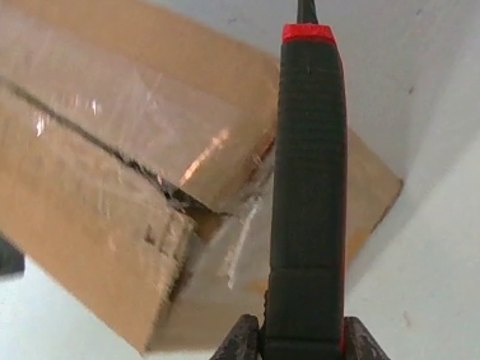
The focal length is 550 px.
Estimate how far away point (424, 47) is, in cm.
26.1
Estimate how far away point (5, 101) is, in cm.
19.2
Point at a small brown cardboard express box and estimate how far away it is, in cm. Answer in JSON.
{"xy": [83, 110], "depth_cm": 17.4}
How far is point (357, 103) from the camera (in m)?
0.274
